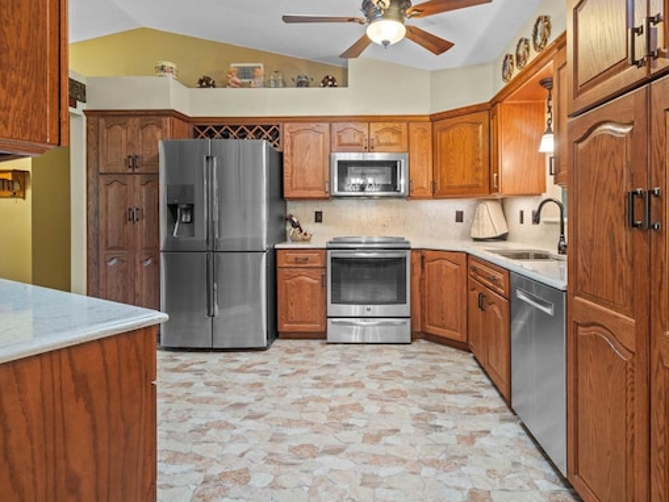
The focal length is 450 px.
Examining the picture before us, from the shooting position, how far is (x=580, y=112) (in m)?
1.57

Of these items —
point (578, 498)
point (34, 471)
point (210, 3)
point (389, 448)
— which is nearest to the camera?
point (34, 471)

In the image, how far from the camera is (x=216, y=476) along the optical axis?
6.45 feet

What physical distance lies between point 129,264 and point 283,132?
6.07ft

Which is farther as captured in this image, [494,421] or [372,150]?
[372,150]

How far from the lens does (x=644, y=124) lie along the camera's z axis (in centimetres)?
118

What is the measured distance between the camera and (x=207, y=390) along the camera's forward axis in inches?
117

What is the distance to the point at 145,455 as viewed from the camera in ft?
4.00

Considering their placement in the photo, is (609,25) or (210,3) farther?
(210,3)

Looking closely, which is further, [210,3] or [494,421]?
[210,3]

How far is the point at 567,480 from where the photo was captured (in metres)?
1.81

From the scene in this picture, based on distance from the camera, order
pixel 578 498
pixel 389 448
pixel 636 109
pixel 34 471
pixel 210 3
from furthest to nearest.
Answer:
pixel 210 3
pixel 389 448
pixel 578 498
pixel 636 109
pixel 34 471

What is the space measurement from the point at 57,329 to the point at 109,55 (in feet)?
15.8

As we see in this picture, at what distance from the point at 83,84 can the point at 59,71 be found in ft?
12.5

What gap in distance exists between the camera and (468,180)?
392 cm

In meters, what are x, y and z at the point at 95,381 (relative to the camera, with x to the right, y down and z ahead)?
(-0.55, 0.30, 1.09)

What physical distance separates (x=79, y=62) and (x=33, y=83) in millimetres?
4892

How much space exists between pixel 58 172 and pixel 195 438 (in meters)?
4.31

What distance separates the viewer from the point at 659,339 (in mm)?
1154

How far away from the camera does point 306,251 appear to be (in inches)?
160

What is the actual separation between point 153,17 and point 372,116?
237 cm

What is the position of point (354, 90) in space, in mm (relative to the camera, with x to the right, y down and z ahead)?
(194, -1538, 4286)

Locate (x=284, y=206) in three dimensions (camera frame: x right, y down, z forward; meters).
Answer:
(-0.49, -0.44, 4.55)
